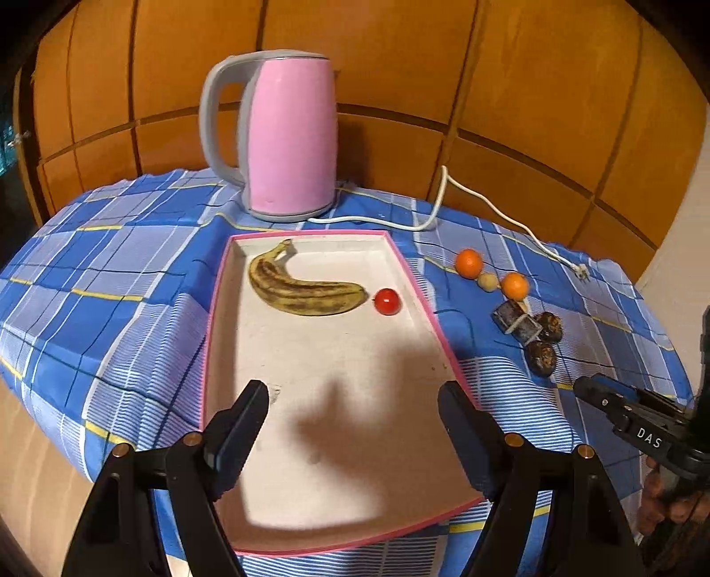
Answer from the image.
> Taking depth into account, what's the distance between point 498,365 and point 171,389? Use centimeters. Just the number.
26.8
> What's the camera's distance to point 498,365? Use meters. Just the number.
0.214
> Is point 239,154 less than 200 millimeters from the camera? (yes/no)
no
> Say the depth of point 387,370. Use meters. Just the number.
0.222
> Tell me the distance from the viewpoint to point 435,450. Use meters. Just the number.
0.178
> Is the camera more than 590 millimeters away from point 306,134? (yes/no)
no
